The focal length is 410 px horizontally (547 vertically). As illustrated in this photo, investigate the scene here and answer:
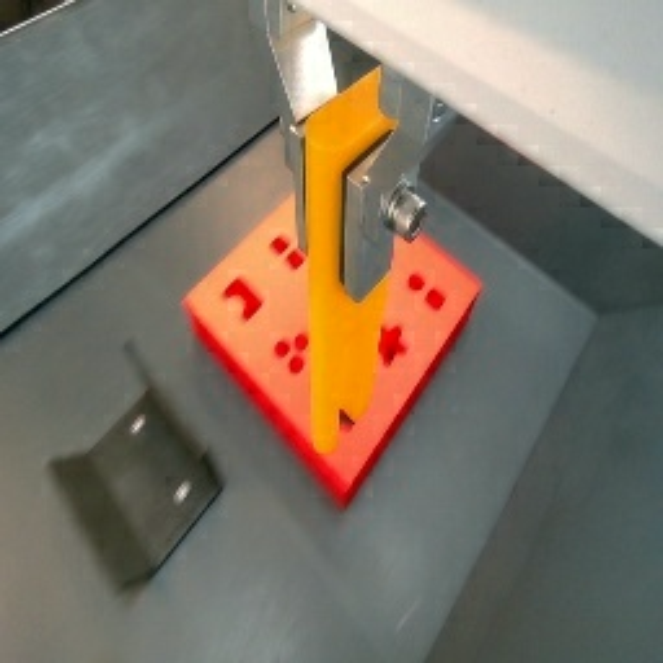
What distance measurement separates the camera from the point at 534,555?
0.333m

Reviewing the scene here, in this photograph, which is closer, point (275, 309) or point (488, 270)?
point (275, 309)

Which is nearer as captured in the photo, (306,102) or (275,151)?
(306,102)

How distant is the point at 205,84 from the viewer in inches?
22.71

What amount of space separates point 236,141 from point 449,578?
511 mm

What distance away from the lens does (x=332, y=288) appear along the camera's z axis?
14.9 centimetres

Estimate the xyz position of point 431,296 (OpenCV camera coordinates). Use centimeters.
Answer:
(11.8, -2.9, 44.2)

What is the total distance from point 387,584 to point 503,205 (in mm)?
374

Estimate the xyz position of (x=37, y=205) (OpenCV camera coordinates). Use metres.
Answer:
(-0.340, -0.112, 0.476)

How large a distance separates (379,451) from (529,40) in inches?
13.80

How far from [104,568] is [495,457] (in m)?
0.368

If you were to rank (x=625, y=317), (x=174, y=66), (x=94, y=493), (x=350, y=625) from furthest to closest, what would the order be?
(x=174, y=66) → (x=625, y=317) → (x=94, y=493) → (x=350, y=625)

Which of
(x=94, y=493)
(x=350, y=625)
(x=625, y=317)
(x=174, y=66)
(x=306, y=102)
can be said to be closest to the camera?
(x=306, y=102)

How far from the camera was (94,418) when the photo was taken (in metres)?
0.424

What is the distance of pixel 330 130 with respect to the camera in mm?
117

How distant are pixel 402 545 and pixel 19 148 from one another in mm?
537

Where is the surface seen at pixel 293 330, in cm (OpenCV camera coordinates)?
(-3.0, -0.1, 41.3)

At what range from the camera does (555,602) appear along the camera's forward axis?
29.9 cm

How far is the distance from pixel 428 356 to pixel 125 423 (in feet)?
1.027

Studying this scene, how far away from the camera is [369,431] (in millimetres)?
368

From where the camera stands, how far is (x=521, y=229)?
511 millimetres

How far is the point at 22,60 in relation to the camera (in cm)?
47.1
